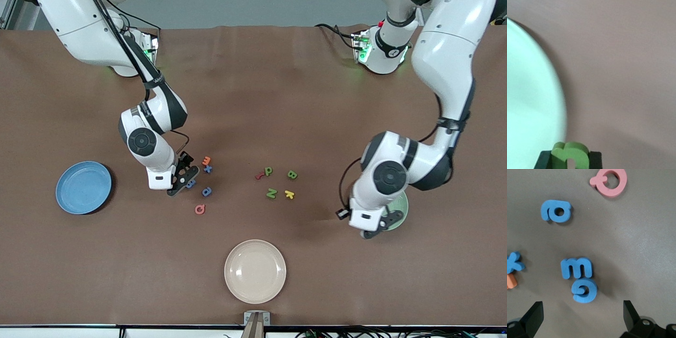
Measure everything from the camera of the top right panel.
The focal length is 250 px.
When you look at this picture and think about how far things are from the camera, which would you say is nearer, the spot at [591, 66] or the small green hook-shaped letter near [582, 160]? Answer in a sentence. I'd say the small green hook-shaped letter near [582, 160].
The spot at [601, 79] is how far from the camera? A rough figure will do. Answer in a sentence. It's about 0.24 m away.
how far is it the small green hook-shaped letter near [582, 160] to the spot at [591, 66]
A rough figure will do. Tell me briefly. Just about 0.11 m.
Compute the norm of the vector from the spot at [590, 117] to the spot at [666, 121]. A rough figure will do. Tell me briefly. Around 0.07 m, point to point.
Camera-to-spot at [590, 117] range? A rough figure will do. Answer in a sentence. It's roughly 0.25 m from the lens.
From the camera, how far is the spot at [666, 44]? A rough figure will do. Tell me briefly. Looks like 0.23 m.
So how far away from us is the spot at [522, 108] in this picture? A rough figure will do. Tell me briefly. 0.24 m from the camera.
